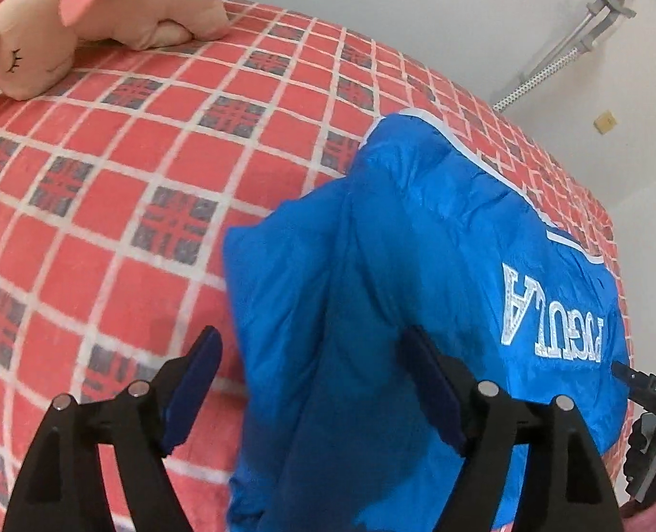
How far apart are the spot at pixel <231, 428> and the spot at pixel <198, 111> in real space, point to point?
About 21.2 cm.
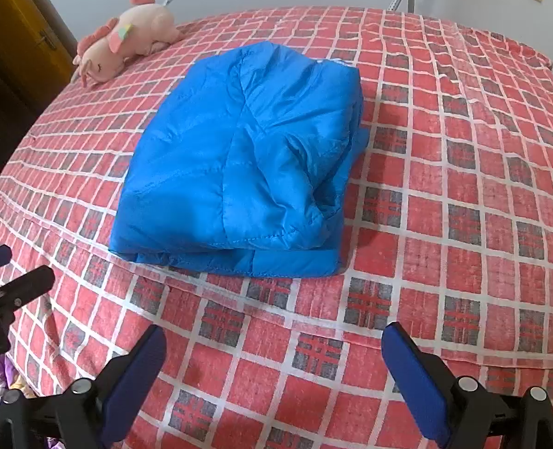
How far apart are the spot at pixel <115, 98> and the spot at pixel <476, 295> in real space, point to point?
About 72.7 cm.
